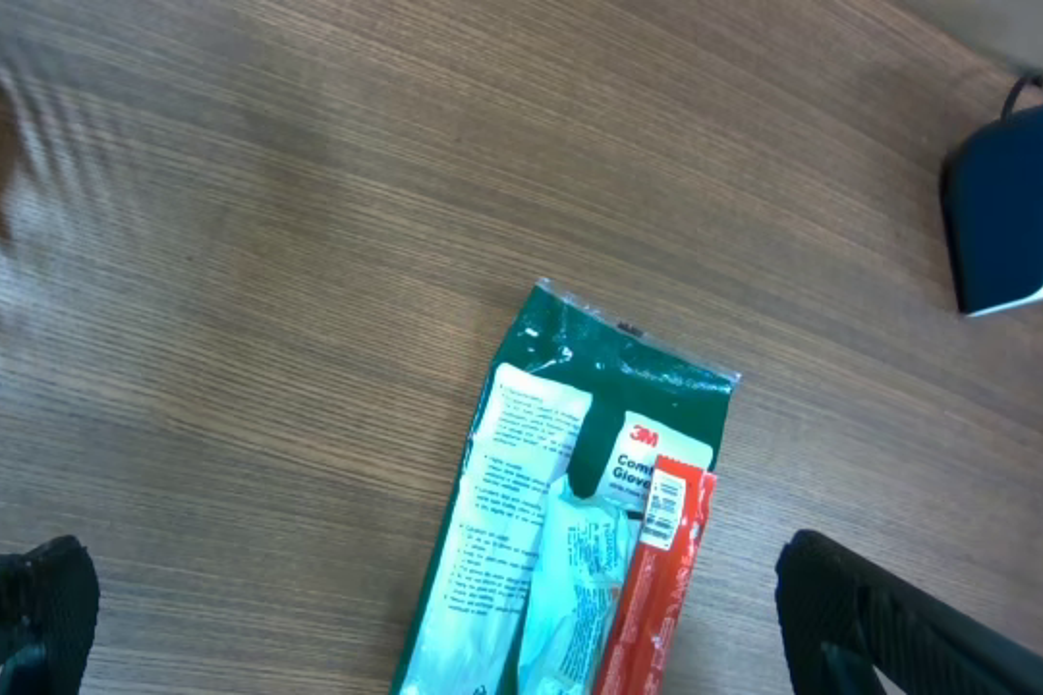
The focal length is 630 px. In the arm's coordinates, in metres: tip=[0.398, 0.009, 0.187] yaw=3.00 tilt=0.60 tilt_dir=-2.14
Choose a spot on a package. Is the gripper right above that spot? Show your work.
Package: pixel (684, 483)
Spot straight below the gripper: (330, 455)
Offset right in the image ≈ 0.179 m
Offset up in the image ≈ -0.016 m
Image right, in the arm's axes = (cos(yaw), sin(yaw)) = (cos(3.00), sin(3.00)) = (-0.990, 0.141)
Image up, in the arm's axes = (-sin(yaw), cos(yaw)) = (-0.141, -0.990)
Move = offset right × image right + offset up × image up = 0.179 × (-0.990, 0.141) + (-0.016) × (-0.141, -0.990) = (-0.175, 0.041) m
Goal = tip + move = (0.398, 0.009) + (-0.175, 0.041) = (0.223, 0.050) m
Distance to move = √((-0.175)² + 0.041²) = 0.180 m
Lined up (within 0.02 m)? 0.180 ≥ 0.02, so no
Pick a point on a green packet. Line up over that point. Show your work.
Green packet: pixel (597, 402)
Spot straight below the gripper: (330, 455)
Offset right in the image ≈ 0.130 m
Offset up in the image ≈ 0.026 m
Image right, in the arm's axes = (cos(yaw), sin(yaw)) = (cos(3.00), sin(3.00)) = (-0.990, 0.141)
Image up, in the arm's axes = (-sin(yaw), cos(yaw)) = (-0.141, -0.990)
Move = offset right × image right + offset up × image up = 0.130 × (-0.990, 0.141) + 0.026 × (-0.141, -0.990) = (-0.132, -0.007) m
Goal = tip + move = (0.398, 0.009) + (-0.132, -0.007) = (0.266, 0.002) m
Distance to move = √((-0.132)² + (-0.007)²) = 0.132 m
Lined up before the move (within 0.02 m)? 0.132 ≥ 0.02, so no
